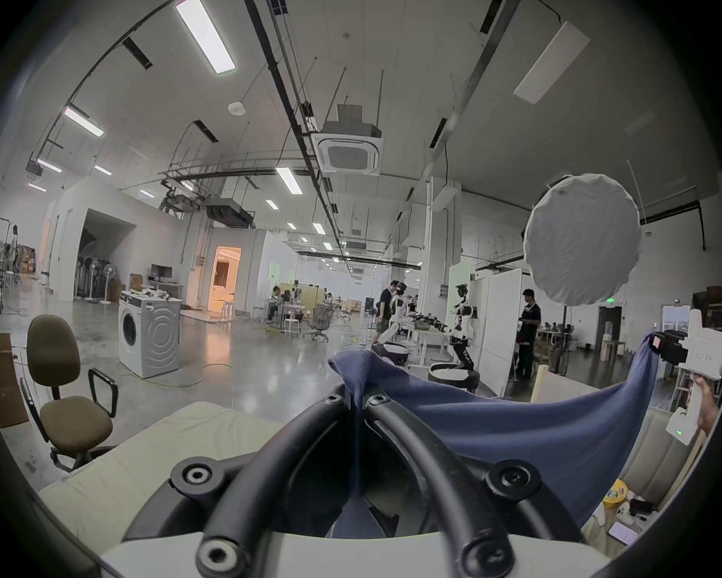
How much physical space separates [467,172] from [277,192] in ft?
20.778

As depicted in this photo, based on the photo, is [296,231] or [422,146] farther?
[296,231]

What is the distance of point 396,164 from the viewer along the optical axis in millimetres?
5921

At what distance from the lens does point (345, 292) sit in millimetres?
7561

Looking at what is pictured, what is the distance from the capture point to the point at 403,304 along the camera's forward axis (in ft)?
13.318

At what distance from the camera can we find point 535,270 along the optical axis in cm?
105.7

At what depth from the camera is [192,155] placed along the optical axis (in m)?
5.179

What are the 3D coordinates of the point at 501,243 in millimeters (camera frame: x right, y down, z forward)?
(5053, -1624, 6884)

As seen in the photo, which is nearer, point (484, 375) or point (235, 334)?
point (484, 375)

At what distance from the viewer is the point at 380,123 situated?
14.298 ft

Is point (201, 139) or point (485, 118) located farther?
point (201, 139)

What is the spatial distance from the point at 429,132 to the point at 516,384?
18.558 ft

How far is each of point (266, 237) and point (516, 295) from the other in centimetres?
696.0

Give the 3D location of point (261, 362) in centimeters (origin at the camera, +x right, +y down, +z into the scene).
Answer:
(-156.4, 115.5, 316.7)

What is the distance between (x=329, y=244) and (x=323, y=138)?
17.526 ft

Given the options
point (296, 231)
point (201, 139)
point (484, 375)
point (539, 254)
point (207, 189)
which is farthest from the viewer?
point (296, 231)

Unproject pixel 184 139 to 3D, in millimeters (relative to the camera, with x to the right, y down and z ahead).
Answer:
(-5380, -4583, 4343)

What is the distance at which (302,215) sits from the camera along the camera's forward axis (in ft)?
25.589

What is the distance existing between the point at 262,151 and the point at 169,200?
11.329ft

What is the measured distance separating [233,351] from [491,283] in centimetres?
449.0

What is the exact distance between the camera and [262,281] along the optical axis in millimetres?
6786

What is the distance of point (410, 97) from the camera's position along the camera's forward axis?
11.160ft

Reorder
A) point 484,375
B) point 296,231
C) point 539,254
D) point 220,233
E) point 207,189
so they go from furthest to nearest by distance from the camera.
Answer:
point 296,231 > point 220,233 > point 207,189 > point 484,375 > point 539,254
